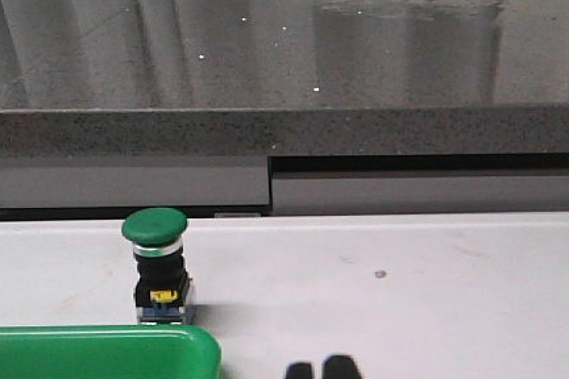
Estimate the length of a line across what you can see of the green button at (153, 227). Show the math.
Real size ~ 3.6 cm
Edges: (123, 227), (186, 227)
Apparent size = 186 - 123 = 63 px
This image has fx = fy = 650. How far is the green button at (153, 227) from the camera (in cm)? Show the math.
Distance = focal length * real size / apparent size = 650 * 3.6 / 63 = 37.1 cm
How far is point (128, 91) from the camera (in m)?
0.55
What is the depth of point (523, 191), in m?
0.56
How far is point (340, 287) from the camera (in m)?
0.46
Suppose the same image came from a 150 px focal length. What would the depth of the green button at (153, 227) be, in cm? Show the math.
Distance = focal length * real size / apparent size = 150 * 3.6 / 63 = 8.6 cm
